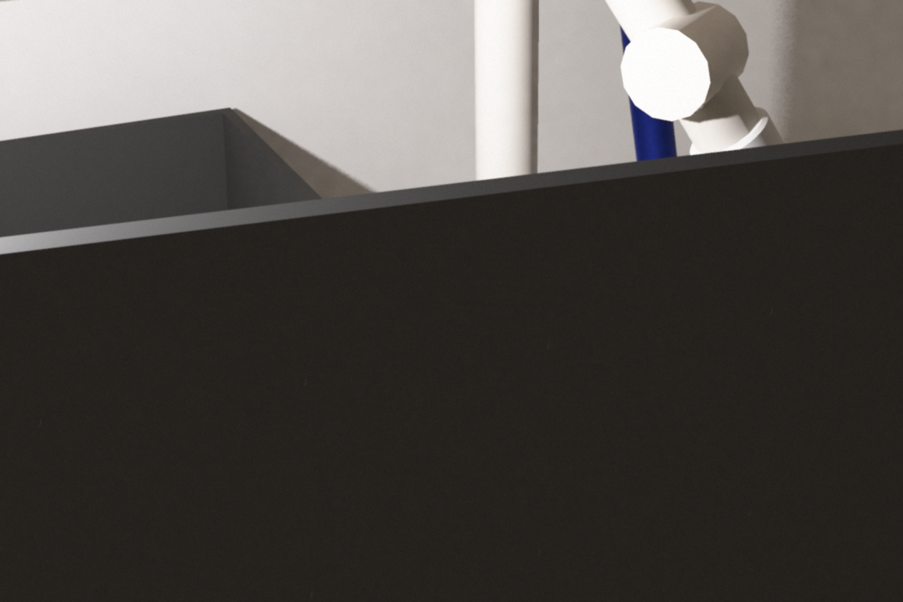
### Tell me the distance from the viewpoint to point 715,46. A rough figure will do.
It's about 1.3 m away.

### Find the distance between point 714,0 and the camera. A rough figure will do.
Roughly 2.1 m.

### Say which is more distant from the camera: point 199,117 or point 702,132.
Point 199,117 lies farther out.

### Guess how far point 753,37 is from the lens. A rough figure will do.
2.2 m from the camera.

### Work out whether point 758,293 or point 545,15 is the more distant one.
That's point 545,15.

